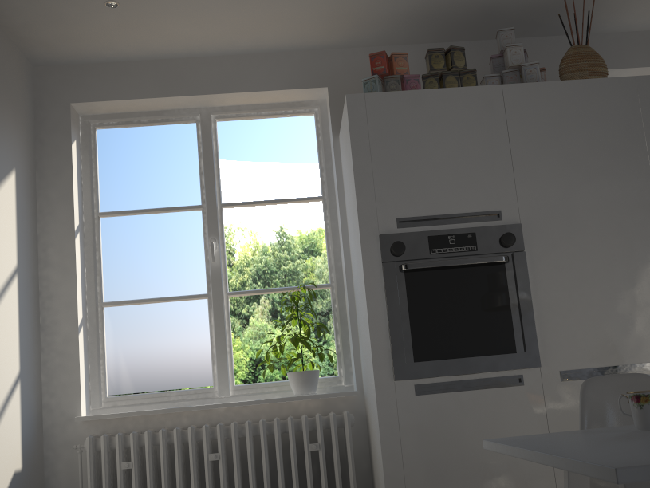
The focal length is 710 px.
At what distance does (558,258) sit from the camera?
2974mm

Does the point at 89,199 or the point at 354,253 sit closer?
the point at 354,253

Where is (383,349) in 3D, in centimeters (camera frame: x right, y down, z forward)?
(24, 43, 286)

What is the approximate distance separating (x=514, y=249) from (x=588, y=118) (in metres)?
0.69

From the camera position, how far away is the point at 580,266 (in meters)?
2.97

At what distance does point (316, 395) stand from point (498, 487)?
91 centimetres

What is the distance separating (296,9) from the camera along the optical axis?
3.31 meters

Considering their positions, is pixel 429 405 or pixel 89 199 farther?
pixel 89 199

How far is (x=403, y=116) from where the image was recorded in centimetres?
308

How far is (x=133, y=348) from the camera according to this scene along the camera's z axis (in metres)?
3.51

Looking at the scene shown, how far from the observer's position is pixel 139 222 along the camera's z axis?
3655 millimetres

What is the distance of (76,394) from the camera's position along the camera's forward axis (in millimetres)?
3273

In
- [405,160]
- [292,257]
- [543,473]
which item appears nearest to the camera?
[543,473]

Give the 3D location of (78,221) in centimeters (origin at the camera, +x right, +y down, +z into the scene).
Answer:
(-121, -11, 352)

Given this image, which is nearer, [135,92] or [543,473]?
[543,473]

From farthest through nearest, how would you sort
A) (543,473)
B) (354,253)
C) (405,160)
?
(354,253) → (405,160) → (543,473)

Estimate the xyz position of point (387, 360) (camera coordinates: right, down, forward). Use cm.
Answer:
(25, 47, 285)

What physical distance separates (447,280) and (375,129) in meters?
0.72

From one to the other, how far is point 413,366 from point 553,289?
68 cm

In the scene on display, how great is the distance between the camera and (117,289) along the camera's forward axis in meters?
3.58

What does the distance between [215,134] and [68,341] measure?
129 centimetres

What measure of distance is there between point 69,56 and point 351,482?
96.3 inches

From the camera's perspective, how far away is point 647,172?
10.1 ft
